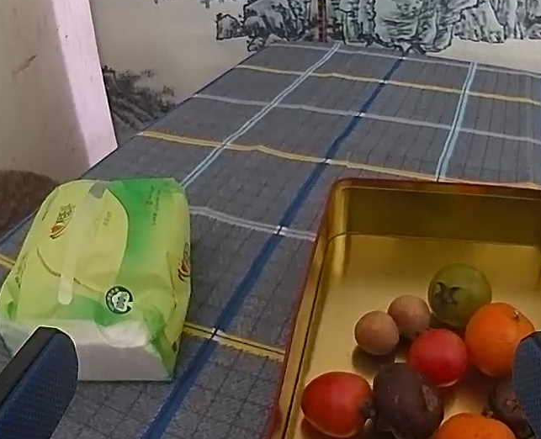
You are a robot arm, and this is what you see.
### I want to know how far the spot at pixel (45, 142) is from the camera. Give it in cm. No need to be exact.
105 cm

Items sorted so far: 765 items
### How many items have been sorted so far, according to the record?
765 items

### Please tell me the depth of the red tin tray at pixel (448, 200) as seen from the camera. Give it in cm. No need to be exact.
34 cm

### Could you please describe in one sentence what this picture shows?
A gripper is positioned over a table with a checked cloth, on which a soft plastic-wrapped pack sits beside a gold-coloured metal tray holding assorted round fruits.

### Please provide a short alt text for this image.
A tissue pack and a metal tray of assorted fruit on a checked tablecloth.

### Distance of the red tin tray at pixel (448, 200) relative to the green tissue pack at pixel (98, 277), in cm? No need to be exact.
23 cm

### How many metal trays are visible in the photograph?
One tray

